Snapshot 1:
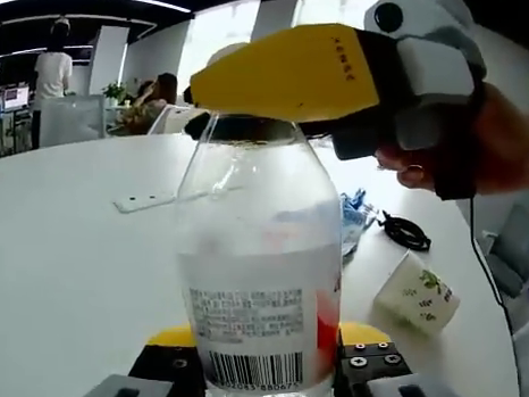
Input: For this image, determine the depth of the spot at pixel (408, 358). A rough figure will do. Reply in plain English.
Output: Relative to the camera, the spot at pixel (408, 358) sits at a depth of 16 centimetres.
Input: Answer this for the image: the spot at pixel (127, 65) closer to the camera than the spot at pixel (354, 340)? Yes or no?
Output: No
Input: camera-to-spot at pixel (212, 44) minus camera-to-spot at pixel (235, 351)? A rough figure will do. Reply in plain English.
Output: Behind the spot at pixel (235, 351), at a greater camera distance, sits the spot at pixel (212, 44), by 336 centimetres.
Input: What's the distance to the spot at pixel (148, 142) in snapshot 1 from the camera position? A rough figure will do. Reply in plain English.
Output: The spot at pixel (148, 142) in snapshot 1 is at a depth of 73 centimetres.
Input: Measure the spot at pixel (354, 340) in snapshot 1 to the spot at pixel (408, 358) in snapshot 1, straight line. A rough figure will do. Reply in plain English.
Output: The distance separating the spot at pixel (354, 340) in snapshot 1 and the spot at pixel (408, 358) in snapshot 1 is roughly 16 centimetres.
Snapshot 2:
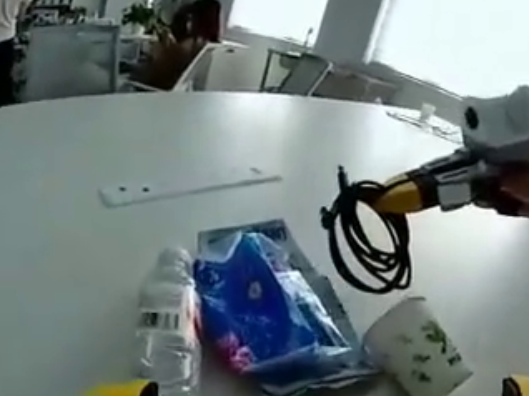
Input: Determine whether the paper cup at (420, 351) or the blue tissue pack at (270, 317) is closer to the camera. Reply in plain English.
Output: Of the two, the paper cup at (420, 351) and the blue tissue pack at (270, 317), the one nearest the camera is the paper cup.
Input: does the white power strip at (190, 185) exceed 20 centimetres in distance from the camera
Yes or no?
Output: Yes
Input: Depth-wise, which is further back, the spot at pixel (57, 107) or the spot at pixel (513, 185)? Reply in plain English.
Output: Between the spot at pixel (57, 107) and the spot at pixel (513, 185), the one lying at greater depth is the spot at pixel (57, 107).
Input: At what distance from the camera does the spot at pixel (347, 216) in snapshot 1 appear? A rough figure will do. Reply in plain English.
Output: The camera is separated from the spot at pixel (347, 216) in snapshot 1 by 39 centimetres.
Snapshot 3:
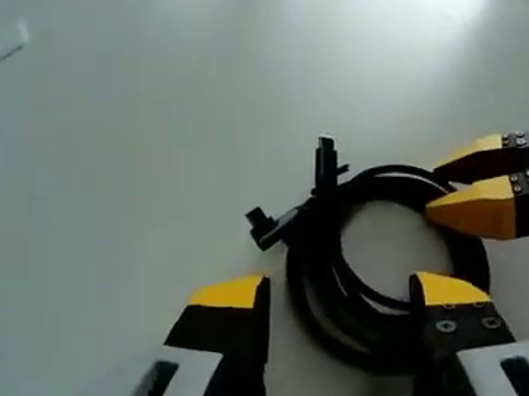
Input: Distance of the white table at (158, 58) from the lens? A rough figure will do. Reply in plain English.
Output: Relative to the camera, the white table at (158, 58) sits at a depth of 20 centimetres.
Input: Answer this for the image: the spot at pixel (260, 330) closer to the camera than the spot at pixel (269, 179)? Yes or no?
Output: Yes
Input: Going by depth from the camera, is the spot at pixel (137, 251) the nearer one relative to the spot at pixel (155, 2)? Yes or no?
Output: Yes
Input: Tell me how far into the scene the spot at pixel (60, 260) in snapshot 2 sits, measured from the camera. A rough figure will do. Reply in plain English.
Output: Relative to the camera, the spot at pixel (60, 260) in snapshot 2 sits at a depth of 32 centimetres.
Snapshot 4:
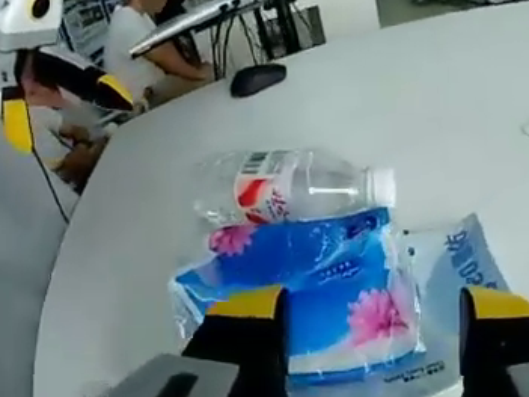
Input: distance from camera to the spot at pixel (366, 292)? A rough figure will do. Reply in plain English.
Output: In camera coordinates, the spot at pixel (366, 292) has a depth of 16 centimetres.
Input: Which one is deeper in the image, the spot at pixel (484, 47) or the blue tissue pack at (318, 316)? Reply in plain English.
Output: Seen from the camera, of the blue tissue pack at (318, 316) and the spot at pixel (484, 47) the further one is the spot at pixel (484, 47).
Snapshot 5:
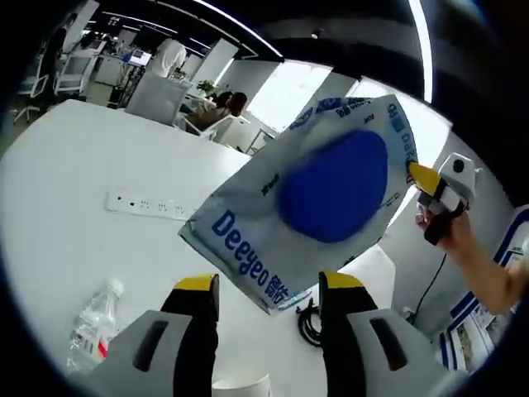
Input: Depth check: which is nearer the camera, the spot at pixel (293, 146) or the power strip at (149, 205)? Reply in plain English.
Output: Between the spot at pixel (293, 146) and the power strip at (149, 205), the one closer to the camera is the spot at pixel (293, 146).
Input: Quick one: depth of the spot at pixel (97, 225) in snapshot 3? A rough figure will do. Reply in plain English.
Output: The spot at pixel (97, 225) in snapshot 3 is at a depth of 14 centimetres.
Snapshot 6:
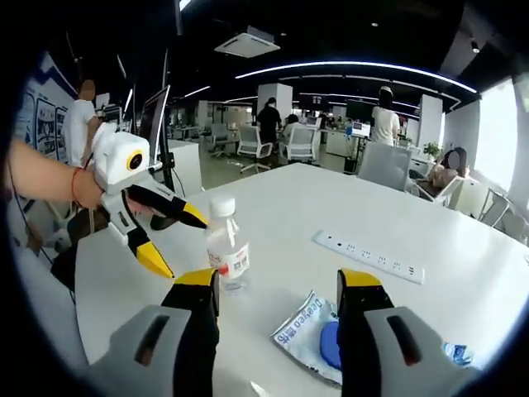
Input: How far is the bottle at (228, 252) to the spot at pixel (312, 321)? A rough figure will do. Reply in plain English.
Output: The distance of the bottle at (228, 252) from the spot at pixel (312, 321) is about 17 centimetres.
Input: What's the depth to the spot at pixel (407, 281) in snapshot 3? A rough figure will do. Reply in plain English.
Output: The z-distance from the camera to the spot at pixel (407, 281) in snapshot 3 is 15 centimetres.
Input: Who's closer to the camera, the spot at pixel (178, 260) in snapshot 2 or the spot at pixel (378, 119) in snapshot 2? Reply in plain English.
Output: Of the spot at pixel (178, 260) in snapshot 2 and the spot at pixel (378, 119) in snapshot 2, the one in front from the camera's view is the spot at pixel (178, 260) in snapshot 2.
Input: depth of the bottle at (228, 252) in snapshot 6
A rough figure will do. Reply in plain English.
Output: The range from the camera to the bottle at (228, 252) in snapshot 6 is 21 centimetres.
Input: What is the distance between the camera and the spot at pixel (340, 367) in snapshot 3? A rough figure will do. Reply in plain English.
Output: The z-distance from the camera to the spot at pixel (340, 367) in snapshot 3 is 12 centimetres.
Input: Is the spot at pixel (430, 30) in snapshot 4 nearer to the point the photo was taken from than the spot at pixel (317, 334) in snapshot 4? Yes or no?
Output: No
